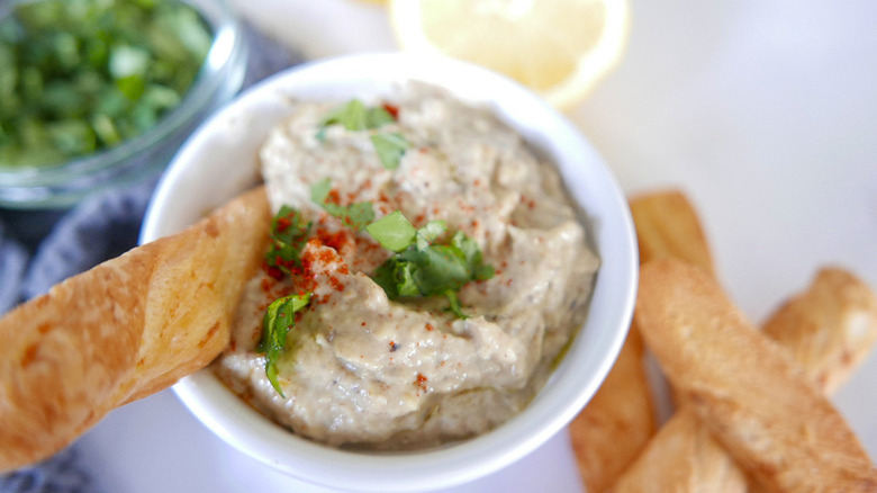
Looking at the picture, what's the actual width of the baba ganoush dip at (409, 337)? Tell me briefly.
Answer: Probably around 6.5 cm.
Range to the baba ganoush dip at (409, 337)? Tell me briefly.
Answer: Depth: 17.2 cm.
Quick check: how far is the chopped parsley garnish at (426, 260) from the baba ganoush dip at (409, 337)? Tell me briefly.
Answer: ~1.6 cm
Work out how long the chopped parsley garnish at (426, 260) is. Tell me briefly.
Answer: I'd guess 2.4 cm.
